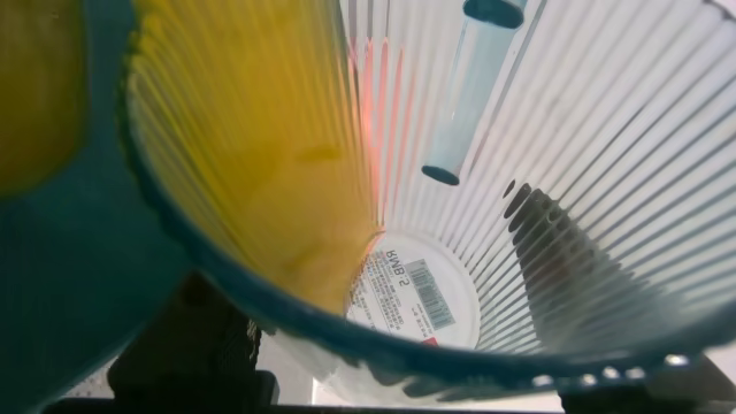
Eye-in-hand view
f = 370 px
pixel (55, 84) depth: 14 centimeters.
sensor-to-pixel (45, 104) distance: 14 centimeters.
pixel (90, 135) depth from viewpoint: 15 centimeters.
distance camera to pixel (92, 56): 15 centimeters.
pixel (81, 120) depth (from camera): 15 centimeters.
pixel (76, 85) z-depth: 14 centimeters.
